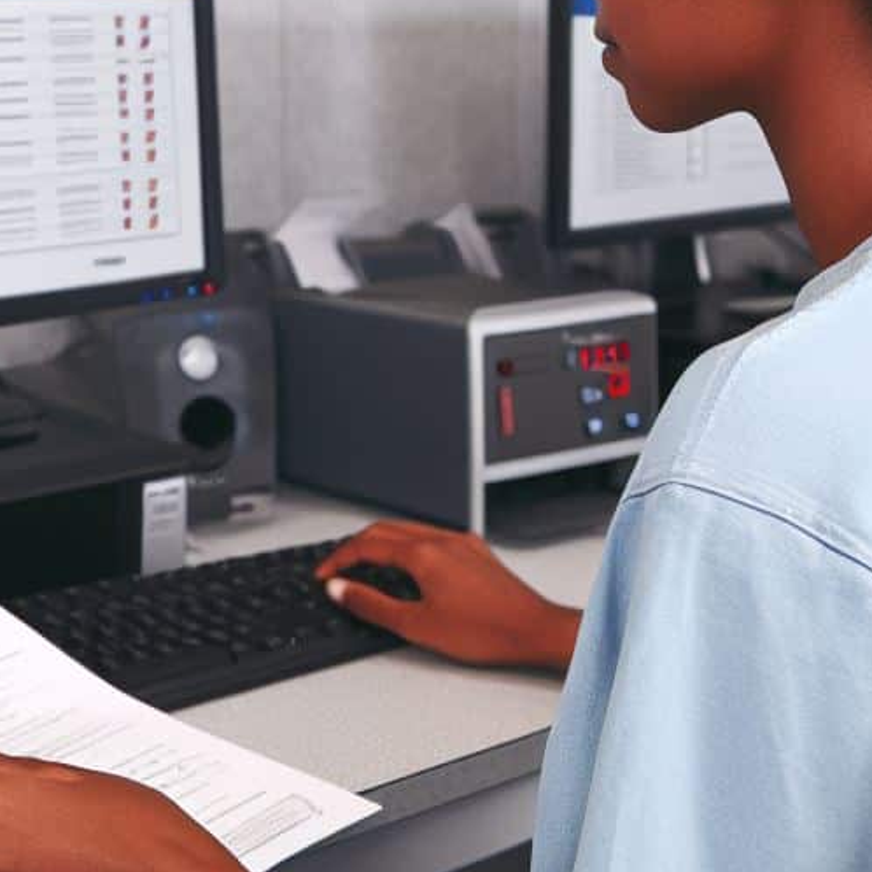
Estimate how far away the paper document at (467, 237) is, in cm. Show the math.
Edge pixels: (448, 209), (497, 279)
Real span: about 8.4 cm
Apparent span = sqrt((497 - 448)^2 + (279 - 209)^2) = 85 px
Focal length: about 1990 px
Distance from the camera = focal length * real span / apparent span = 1990 * 8.4 / 85 = 196.7 cm
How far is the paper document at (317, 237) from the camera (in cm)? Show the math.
Edge pixels: (329, 198), (329, 293)
Real span: about 8.7 cm
Apparent span = 293 - 198 = 95 px
Distance from the camera = focal length * real span / apparent span = 1990 * 8.7 / 95 = 182.2 cm
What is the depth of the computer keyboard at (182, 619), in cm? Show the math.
Edge pixels: (13, 609), (334, 549)
Real span: about 20.6 cm
Apparent span = sqrt((334 - 13)^2 + (609 - 549)^2) = 327 px
Distance from the camera = focal length * real span / apparent span = 1990 * 20.6 / 327 = 125.4 cm
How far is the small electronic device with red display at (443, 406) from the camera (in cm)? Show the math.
Edge pixels: (278, 406), (660, 406)
Real span: about 30.8 cm
Apparent span = 660 - 278 = 382 px
Distance from the camera = focal length * real span / apparent span = 1990 * 30.8 / 382 = 160.5 cm
